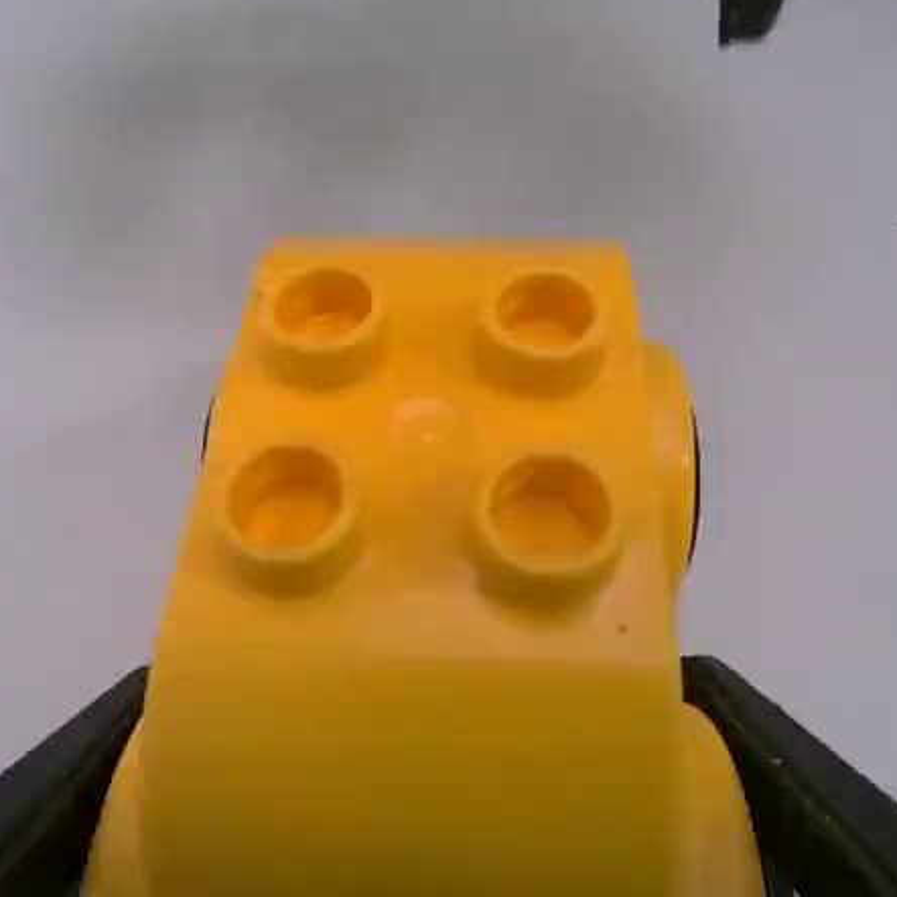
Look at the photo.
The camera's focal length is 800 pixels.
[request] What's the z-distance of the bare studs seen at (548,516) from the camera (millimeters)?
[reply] 70 mm.
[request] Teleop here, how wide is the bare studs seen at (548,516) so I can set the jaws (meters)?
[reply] 0.012 m.
